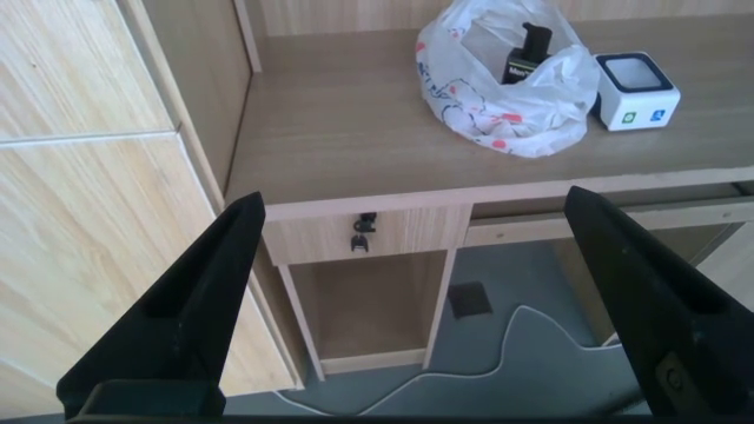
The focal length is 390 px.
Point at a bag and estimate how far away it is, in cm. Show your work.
Location: (522, 118)
Edges: (421, 78), (599, 78)
Apparent size = 599 - 421 = 178 px
Physical size: about 23.8 cm
Distance = focal length * physical size / apparent size = 390 * 23.8 / 178 = 52.1 cm
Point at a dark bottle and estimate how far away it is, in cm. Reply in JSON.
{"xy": [524, 58], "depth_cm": 50.2}
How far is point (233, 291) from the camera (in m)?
0.110
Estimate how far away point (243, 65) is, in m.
0.617
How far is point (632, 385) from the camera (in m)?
1.025
